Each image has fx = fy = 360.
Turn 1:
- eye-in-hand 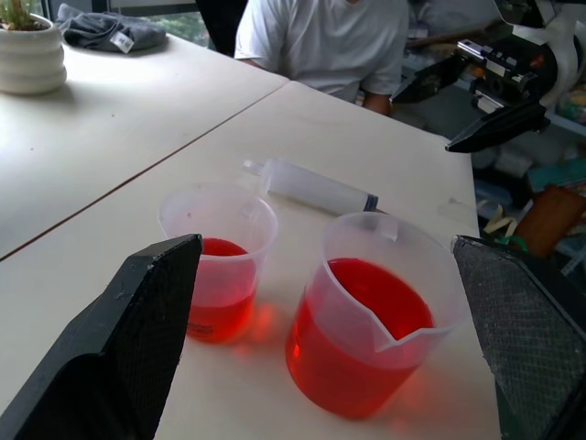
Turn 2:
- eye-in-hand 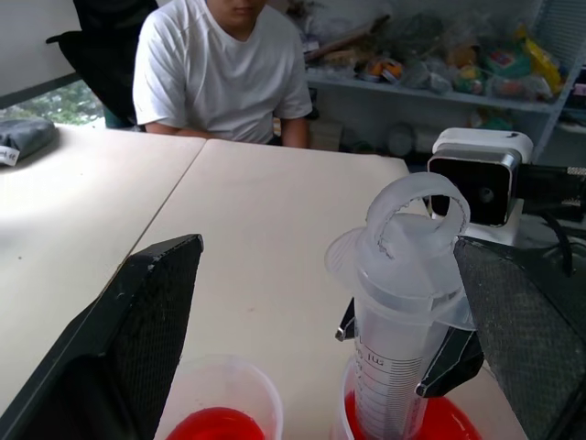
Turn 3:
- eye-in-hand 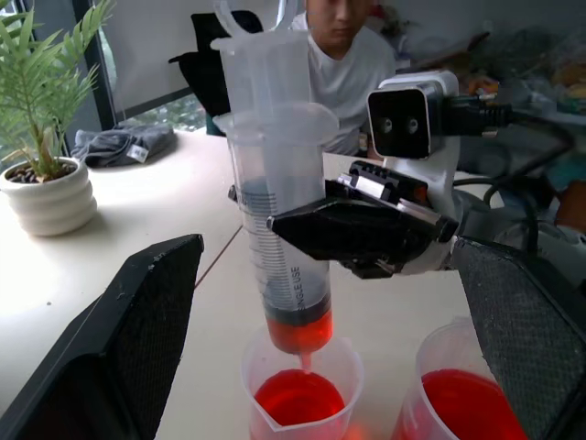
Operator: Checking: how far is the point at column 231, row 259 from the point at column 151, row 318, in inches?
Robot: 15
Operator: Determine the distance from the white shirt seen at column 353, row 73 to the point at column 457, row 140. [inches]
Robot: 35
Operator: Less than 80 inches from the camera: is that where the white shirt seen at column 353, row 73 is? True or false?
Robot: true
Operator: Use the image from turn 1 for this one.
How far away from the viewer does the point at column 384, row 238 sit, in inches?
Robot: 10
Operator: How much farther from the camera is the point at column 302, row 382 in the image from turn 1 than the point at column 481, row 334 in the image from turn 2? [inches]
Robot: 6
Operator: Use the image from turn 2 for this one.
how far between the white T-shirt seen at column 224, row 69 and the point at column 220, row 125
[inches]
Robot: 6
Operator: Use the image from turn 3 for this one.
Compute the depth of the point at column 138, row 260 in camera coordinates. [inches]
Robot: 3
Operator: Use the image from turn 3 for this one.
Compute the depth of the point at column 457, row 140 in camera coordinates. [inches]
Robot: 8
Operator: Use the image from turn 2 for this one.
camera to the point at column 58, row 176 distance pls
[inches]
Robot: 21
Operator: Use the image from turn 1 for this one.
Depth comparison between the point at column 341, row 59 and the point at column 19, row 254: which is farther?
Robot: point at column 341, row 59
